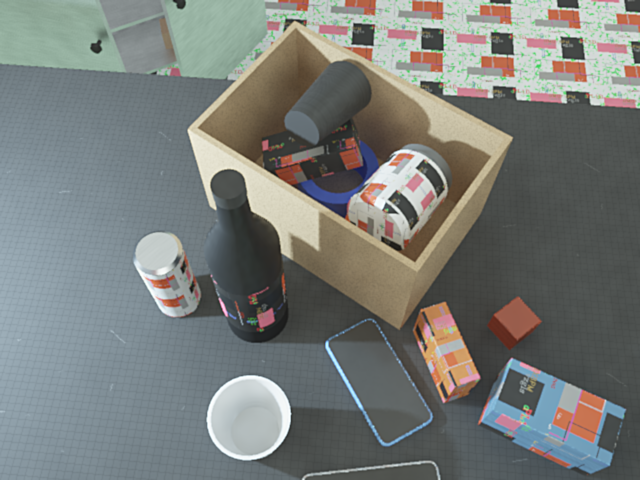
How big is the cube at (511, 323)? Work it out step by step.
Real size ≈ 5.0 cm
Edges: (498, 336), (529, 308)
Size in pixels = sqrt((529 - 498)^2 + (336 - 308)^2) = 42 px
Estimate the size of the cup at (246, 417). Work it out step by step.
Real size ≈ 8.5 cm
Edges: (208, 417), (289, 417)
Size in pixels = 289 - 208 = 81 px
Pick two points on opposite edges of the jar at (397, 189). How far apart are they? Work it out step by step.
Real size ≈ 7.8 cm
Edges: (375, 172), (429, 216)
Size in pixels = sqrt((429 - 375)^2 + (216 - 172)^2) = 70 px
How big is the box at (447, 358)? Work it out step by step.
Real size ≈ 10.5 cm
Edges: (426, 308), (463, 395)
Size in pixels = sqrt((463 - 426)^2 + (395 - 308)^2) = 95 px
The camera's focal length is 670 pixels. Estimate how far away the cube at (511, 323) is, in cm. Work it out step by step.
Distance from the camera = focal length * real size / size in pixels = 670 * 5.0 / 42 = 79.8 cm
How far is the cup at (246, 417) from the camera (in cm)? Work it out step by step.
Distance from the camera = focal length * real size / size in pixels = 670 * 8.5 / 81 = 70.3 cm
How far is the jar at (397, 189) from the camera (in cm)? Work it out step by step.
Distance from the camera = focal length * real size / size in pixels = 670 * 7.8 / 70 = 74.7 cm
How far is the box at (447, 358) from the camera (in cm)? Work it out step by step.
Distance from the camera = focal length * real size / size in pixels = 670 * 10.5 / 95 = 74.1 cm
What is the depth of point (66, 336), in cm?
81.4
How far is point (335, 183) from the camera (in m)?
0.910
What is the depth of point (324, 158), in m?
0.814
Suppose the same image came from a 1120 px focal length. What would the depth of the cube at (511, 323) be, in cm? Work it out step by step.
Distance from the camera = focal length * real size / size in pixels = 1120 * 5.0 / 42 = 133.3 cm
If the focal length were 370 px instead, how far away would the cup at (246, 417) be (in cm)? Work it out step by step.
Distance from the camera = focal length * real size / size in pixels = 370 * 8.5 / 81 = 38.8 cm
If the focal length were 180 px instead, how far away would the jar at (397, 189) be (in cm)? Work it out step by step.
Distance from the camera = focal length * real size / size in pixels = 180 * 7.8 / 70 = 20.1 cm
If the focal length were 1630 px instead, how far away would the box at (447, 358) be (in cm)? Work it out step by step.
Distance from the camera = focal length * real size / size in pixels = 1630 * 10.5 / 95 = 180.2 cm
